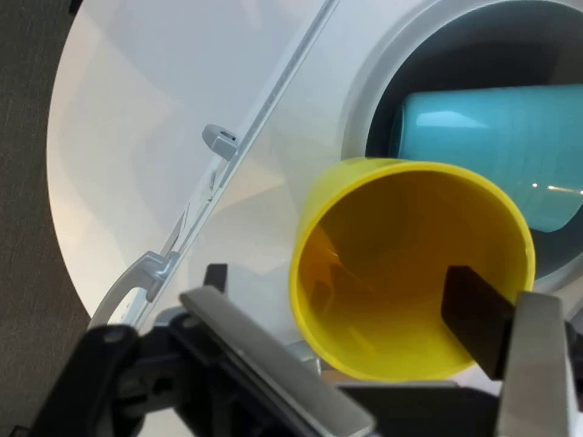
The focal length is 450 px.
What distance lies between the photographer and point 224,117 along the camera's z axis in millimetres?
608

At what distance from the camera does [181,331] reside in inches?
4.22

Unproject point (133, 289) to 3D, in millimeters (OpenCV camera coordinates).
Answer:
(-125, 56, 342)

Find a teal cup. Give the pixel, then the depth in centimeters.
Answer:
(501, 151), 22.1 centimeters

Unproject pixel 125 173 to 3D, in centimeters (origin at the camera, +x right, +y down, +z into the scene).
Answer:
(-23.7, -6.4, 61.8)

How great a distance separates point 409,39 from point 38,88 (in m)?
1.294

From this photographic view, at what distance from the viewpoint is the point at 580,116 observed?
0.218 metres

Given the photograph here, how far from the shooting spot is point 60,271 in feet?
4.427

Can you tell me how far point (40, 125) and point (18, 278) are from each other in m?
0.491

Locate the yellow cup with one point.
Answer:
(410, 272)

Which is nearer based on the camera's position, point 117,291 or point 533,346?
point 533,346

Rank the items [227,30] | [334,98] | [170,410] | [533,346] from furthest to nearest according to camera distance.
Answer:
[227,30] → [170,410] → [334,98] → [533,346]

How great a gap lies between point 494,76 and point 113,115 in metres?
0.502

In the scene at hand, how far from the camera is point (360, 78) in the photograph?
0.687 ft

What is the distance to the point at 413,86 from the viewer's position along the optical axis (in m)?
0.233

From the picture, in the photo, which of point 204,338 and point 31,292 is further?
point 31,292

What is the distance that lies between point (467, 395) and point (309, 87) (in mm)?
151

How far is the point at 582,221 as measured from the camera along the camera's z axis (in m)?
0.248

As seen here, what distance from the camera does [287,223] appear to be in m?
0.222
